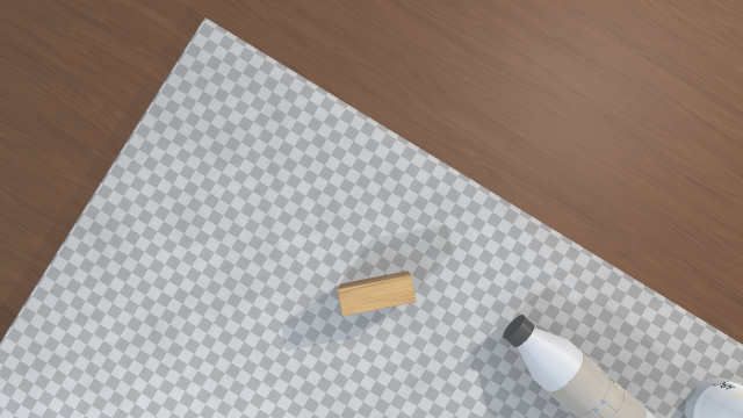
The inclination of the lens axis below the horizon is 88°.
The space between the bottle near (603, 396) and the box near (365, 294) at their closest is 3.7 inches.
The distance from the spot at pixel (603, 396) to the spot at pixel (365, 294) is 9.5 inches.
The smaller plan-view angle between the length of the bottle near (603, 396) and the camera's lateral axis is 42°.
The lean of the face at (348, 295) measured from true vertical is 90°.
